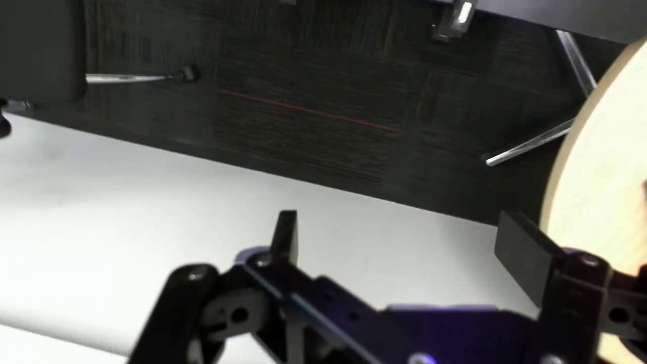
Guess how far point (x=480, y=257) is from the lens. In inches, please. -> About 38.6 inches
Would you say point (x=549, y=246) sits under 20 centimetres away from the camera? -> Yes
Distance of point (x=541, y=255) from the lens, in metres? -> About 0.127 metres
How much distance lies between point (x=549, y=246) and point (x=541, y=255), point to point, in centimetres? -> About 0.4 centimetres
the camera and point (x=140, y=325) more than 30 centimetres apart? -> Yes
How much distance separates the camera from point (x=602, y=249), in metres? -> About 0.491 metres
